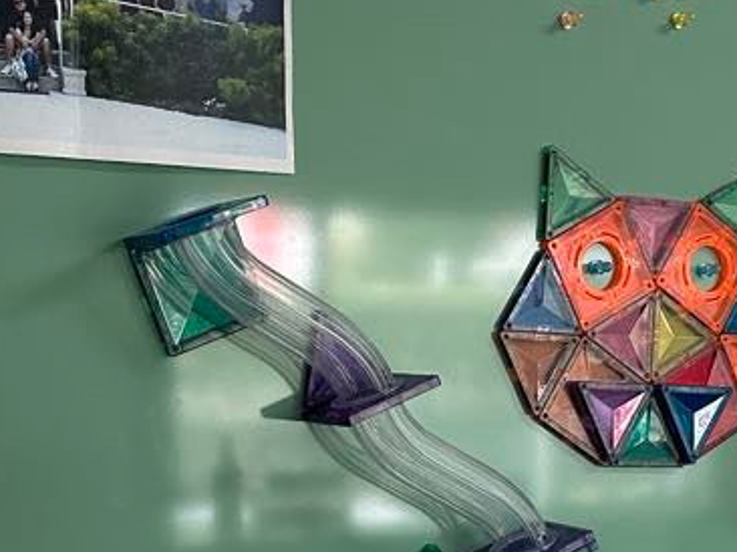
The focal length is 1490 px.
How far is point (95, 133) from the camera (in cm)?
93.0
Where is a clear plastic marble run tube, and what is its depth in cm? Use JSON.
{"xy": [466, 518], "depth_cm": 104.0}
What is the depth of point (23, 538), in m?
0.934
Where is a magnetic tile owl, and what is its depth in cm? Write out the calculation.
Location: (645, 319)
Edges: (629, 462), (657, 198)
Span in pixels = √((657 - 629)² + (462 - 198)²) = 265 px
Real span ≈ 19.5 cm
Distance = focal length · real span / span in pixels = 1490 · 19.5 / 265 = 109.6 cm
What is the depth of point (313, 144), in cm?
99.2
